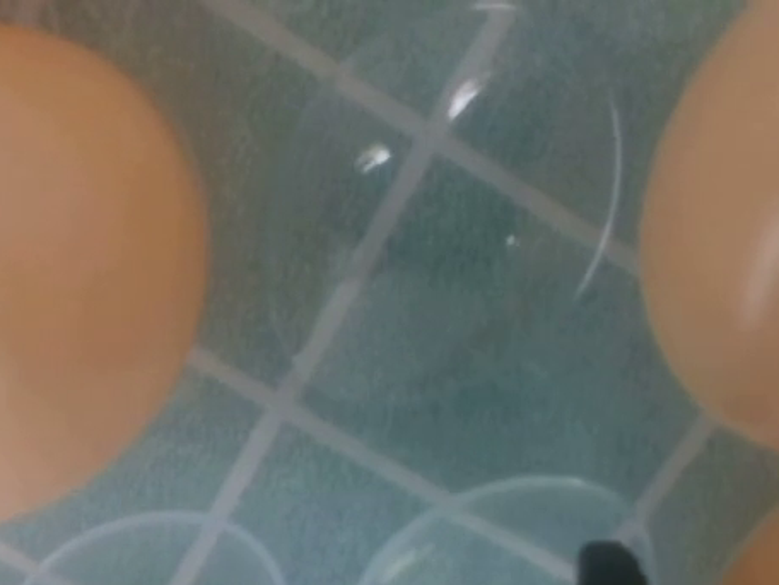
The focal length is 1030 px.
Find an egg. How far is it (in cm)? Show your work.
Location: (81, 200)
Edge pixels: (82, 48), (82, 483)
Size in pixels = 483 - 48 = 435 px
Physical size ≈ 4.3 cm
Distance = focal length · physical size / size in pixels = 1030 · 4.3 / 435 = 10.2 cm
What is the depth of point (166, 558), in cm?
14.3
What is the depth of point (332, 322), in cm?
13.1
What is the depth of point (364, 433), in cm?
13.5
